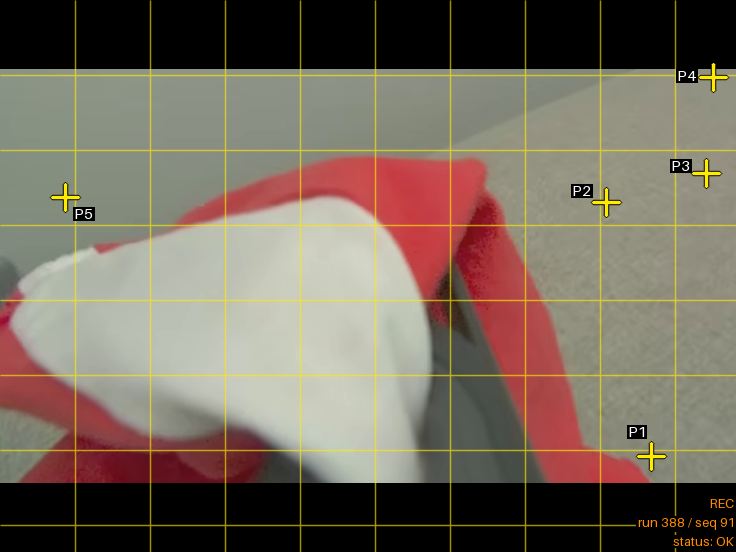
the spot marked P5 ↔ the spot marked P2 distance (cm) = 45
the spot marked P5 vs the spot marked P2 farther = spot marked P5
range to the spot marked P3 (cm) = 37
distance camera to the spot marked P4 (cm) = 50
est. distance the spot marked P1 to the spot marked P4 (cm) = 41
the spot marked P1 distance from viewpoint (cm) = 23
